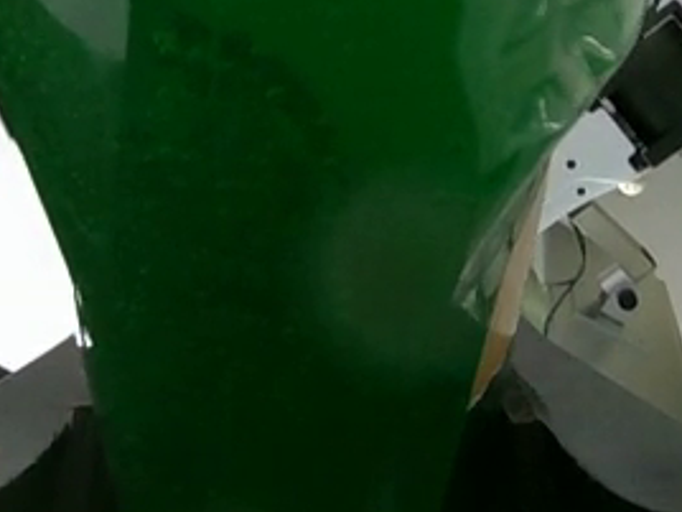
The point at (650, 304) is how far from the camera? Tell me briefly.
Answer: The point at (650, 304) lies at roughly 114.9 cm from the camera.
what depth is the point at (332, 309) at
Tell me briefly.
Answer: From the viewpoint of this photo, the point at (332, 309) is 8.1 cm away.
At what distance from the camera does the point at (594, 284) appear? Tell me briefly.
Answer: From where the picture was taken, the point at (594, 284) is about 114.2 cm away.
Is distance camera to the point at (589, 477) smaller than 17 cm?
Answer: yep
